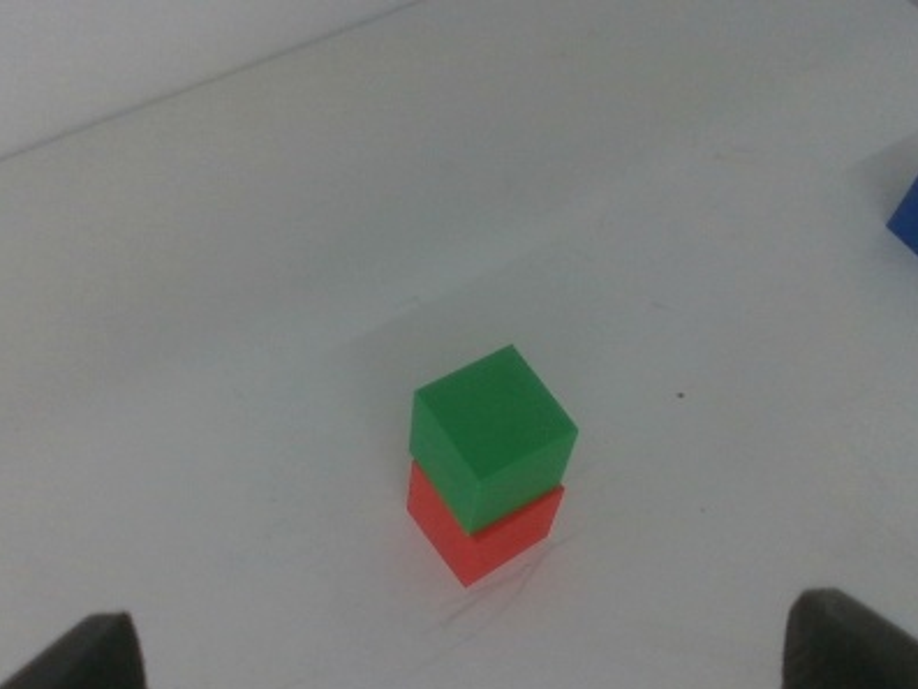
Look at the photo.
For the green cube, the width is 0.064 m.
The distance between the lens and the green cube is 0.417 m.
